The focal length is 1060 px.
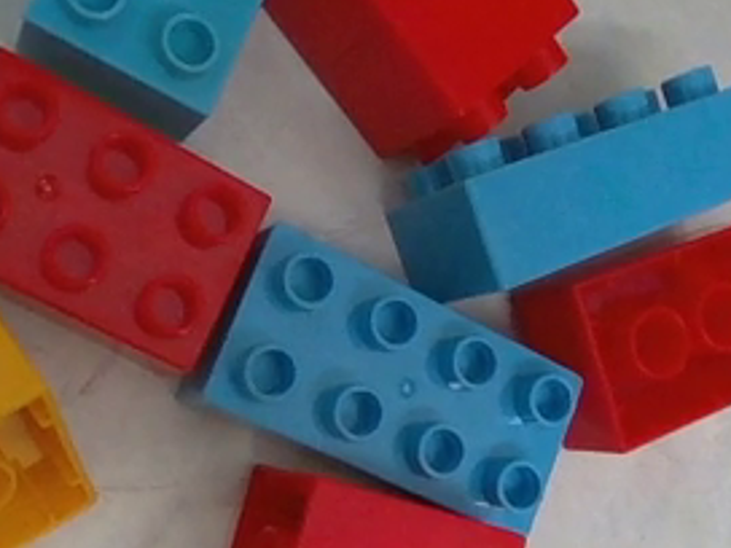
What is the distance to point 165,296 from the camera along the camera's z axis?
164 millimetres

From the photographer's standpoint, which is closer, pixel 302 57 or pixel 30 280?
pixel 30 280

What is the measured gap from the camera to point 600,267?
195mm

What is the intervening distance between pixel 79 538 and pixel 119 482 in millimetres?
11

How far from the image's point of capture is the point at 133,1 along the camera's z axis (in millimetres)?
166

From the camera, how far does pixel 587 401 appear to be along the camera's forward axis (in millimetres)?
190

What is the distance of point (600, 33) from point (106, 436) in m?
0.13

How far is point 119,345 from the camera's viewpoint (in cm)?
16.3

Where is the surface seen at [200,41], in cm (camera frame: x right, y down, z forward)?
(-2.6, -3.6, 16.9)

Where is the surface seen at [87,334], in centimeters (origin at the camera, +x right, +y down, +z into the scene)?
(-4.5, 1.0, 16.9)

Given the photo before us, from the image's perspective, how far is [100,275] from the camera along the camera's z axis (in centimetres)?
15.7

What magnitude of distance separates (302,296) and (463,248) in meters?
0.03

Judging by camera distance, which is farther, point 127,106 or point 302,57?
point 302,57

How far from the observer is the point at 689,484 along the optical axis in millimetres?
220

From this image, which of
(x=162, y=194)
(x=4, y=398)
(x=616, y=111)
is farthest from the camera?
(x=616, y=111)

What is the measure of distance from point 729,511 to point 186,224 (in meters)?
0.13

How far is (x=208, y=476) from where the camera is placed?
0.18 m
